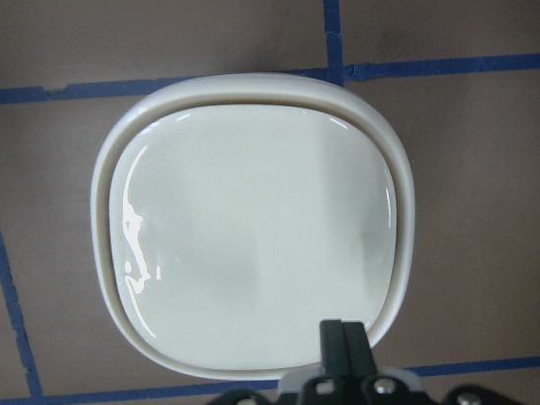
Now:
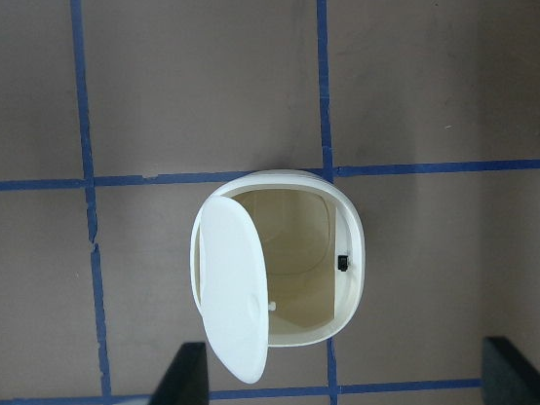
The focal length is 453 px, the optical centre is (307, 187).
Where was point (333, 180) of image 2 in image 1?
[344, 87]
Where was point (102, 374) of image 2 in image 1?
[27, 370]
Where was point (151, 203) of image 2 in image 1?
[63, 131]
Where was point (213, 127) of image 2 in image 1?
[149, 2]
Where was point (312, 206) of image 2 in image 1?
hidden
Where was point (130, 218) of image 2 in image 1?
[33, 154]
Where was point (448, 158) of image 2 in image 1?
[523, 46]
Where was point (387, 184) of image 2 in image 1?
[427, 91]
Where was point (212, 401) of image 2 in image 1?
[182, 398]
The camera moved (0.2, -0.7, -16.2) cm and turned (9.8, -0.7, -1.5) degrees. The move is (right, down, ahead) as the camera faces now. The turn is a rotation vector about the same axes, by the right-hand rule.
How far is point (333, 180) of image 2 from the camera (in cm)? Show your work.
Match in image 1: (344, 87)
Lens distortion: small
Without the rotation = (344, 87) rotated by (-9.8, 0.7, 1.5) degrees = (350, 167)
Shift in x = 350 - 333 = 17 px
Pixels from centre = 350 - 307 = 43 px
Depth = (focal length × move right - pixels from centre × move ahead) / shift = (453 × 0.2 - 43 × (-16.2)) / 17 = (90.6 - (-696.6)) / 17 = 787.2 / 17 = 46.3 cm
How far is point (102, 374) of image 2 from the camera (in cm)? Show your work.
Match in image 1: (27, 370)
Lens distortion: small
Without the rotation = (27, 370) rotated by (-9.8, 0.7, 1.5) degrees = (4, 458)
Shift in x = 4 - 102 = -98 px
Pixels from centre = 4 - 307 = -303 px
Depth = (focal length × move right - pixels from centre × move ahead) / shift = (453 × 0.2 - (-303) × (-16.2)) / (-98) = (90.6 - 4908.6) / (-98) = -4818 / (-98) = 49.2 cm
